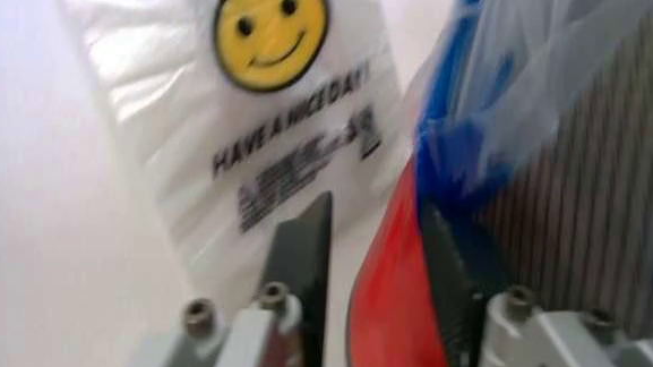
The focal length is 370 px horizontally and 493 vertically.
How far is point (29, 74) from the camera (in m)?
0.290
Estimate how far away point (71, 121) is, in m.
0.308
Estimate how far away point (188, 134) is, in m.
0.334
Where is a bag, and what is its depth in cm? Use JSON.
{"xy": [241, 61], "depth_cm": 35.0}
